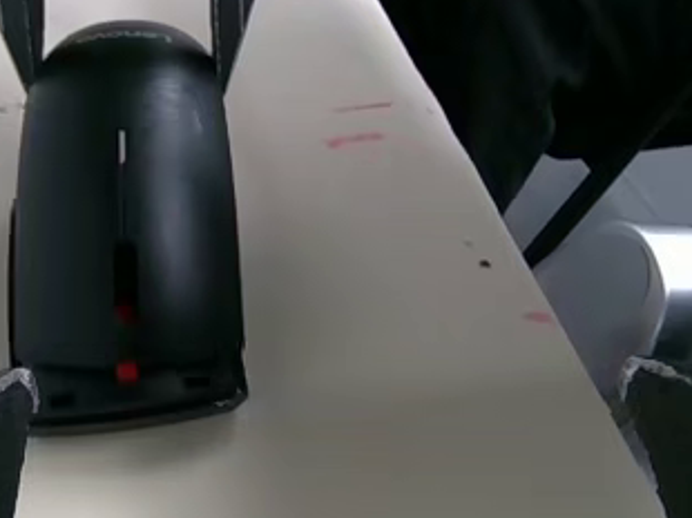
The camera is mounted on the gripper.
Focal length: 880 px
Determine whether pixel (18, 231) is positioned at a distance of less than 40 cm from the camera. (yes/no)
Yes.
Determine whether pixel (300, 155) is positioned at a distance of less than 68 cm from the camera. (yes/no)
Yes.
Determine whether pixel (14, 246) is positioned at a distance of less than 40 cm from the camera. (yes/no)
Yes.
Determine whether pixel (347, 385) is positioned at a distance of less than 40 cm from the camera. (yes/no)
Yes.
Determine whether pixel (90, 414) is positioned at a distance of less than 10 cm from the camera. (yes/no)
No.
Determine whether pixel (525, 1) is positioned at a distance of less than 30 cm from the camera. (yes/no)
No.
